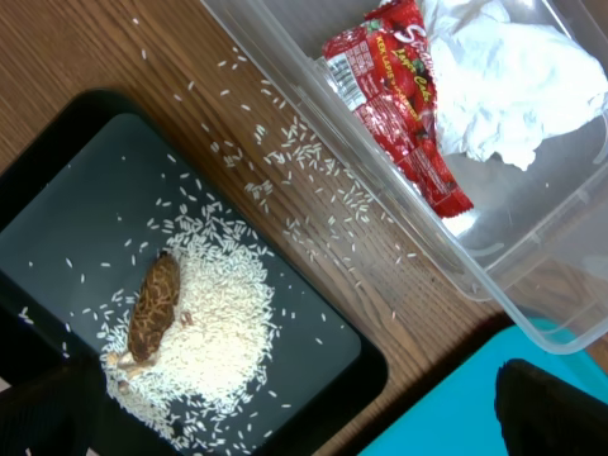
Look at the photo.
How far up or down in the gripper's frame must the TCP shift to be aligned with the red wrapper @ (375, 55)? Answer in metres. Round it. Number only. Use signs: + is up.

0.06

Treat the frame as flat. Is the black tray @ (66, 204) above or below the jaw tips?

above

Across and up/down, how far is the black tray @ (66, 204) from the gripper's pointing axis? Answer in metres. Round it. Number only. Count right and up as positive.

(-0.16, -0.04)

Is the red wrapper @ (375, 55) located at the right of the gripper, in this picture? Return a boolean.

true

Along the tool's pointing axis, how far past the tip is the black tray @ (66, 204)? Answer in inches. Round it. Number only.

7

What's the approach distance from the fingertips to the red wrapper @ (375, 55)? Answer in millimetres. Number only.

194

